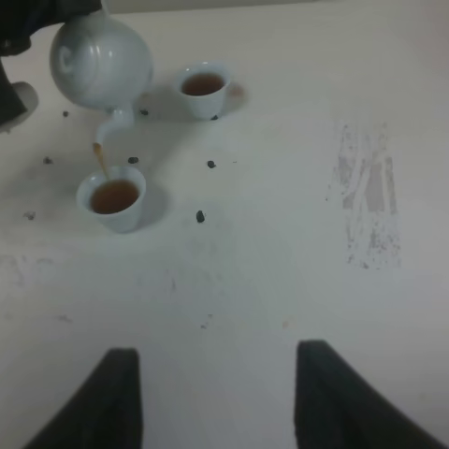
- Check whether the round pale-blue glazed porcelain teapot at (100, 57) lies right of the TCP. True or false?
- false
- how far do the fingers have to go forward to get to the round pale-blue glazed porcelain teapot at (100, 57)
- 0.332m
